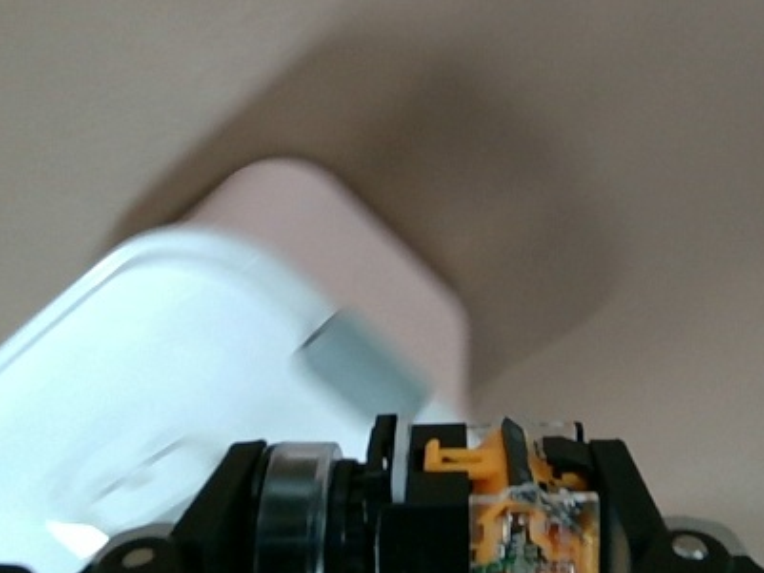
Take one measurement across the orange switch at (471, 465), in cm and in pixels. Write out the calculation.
Actual size ≈ 1.5 cm
Endpoints: (428, 472), (506, 460)
Size in pixels = √((506 - 428)² + (472 - 460)²) = 79 px
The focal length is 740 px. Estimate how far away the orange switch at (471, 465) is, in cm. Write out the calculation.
Depth = focal length · actual size / size in pixels = 740 · 1.5 / 79 = 14.1 cm
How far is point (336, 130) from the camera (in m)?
0.45
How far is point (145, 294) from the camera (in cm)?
32.9
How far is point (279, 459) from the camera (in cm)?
14.3
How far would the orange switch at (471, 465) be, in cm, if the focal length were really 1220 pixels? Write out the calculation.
Depth = focal length · actual size / size in pixels = 1220 · 1.5 / 79 = 23.2 cm
